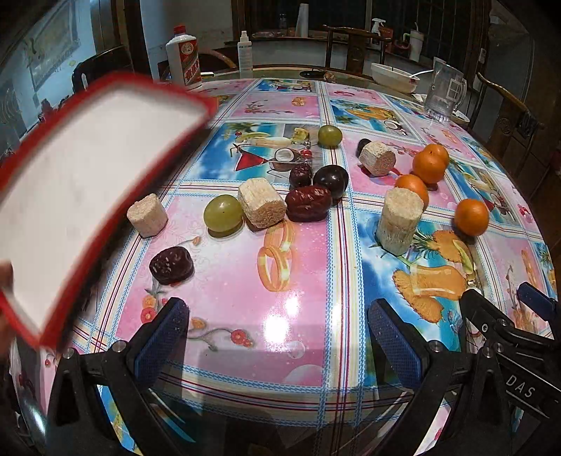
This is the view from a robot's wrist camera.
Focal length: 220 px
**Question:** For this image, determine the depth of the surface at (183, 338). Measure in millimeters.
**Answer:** 101 millimeters

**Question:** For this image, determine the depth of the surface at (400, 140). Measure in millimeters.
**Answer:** 240 millimeters

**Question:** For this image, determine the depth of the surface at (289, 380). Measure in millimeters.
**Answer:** 90 millimeters

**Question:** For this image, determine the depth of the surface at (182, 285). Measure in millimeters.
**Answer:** 121 millimeters

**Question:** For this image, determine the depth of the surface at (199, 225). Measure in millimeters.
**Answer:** 149 millimeters

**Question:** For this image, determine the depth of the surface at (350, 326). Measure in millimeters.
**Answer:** 107 millimeters

